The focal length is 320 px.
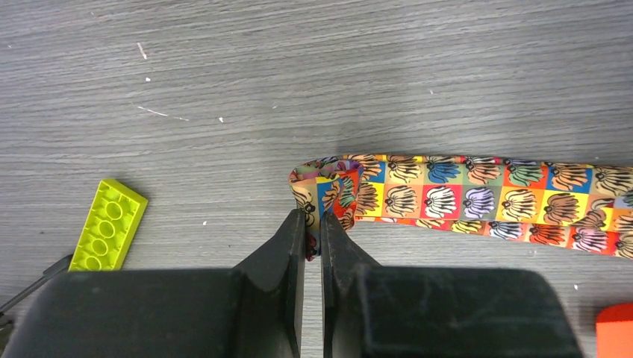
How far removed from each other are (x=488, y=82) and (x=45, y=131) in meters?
0.296

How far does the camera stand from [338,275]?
7.5 cm

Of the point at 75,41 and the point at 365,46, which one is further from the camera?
the point at 75,41

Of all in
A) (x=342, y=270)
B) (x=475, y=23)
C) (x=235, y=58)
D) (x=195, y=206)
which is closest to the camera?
(x=342, y=270)

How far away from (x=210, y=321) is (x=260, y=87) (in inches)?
7.19

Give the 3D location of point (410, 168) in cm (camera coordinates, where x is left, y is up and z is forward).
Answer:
(-5.2, 0.6, 17.8)

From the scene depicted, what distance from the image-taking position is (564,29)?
166mm

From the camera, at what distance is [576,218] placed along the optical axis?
174 millimetres

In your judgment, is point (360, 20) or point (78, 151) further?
point (78, 151)

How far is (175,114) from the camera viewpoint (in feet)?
0.693

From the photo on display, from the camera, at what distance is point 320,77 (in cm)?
19.2

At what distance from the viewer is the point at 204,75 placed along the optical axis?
0.203m

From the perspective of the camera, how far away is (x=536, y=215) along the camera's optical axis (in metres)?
0.177

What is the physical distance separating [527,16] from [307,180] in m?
0.147

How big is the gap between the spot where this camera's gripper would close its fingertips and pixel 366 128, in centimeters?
7.4

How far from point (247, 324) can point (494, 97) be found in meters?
0.185

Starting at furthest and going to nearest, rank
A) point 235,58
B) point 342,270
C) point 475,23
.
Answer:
point 235,58
point 475,23
point 342,270

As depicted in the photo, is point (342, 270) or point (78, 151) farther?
point (78, 151)

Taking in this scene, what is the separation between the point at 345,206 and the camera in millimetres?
155

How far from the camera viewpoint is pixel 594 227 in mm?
174

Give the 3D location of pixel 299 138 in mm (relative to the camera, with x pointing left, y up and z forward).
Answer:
(11, 26, 201)

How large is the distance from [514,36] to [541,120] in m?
0.048

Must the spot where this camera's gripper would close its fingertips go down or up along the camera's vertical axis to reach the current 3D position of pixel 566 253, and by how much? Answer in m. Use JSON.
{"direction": "down", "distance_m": 0.026}

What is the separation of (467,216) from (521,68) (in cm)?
8.6

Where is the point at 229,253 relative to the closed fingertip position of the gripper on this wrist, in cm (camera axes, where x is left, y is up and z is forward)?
(5.8, -3.4, 7.7)

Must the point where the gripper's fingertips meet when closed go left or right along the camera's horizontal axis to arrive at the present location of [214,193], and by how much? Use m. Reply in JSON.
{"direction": "left", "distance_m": 0.066}

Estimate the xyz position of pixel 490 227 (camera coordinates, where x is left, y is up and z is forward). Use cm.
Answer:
(-10.0, -2.8, 18.6)
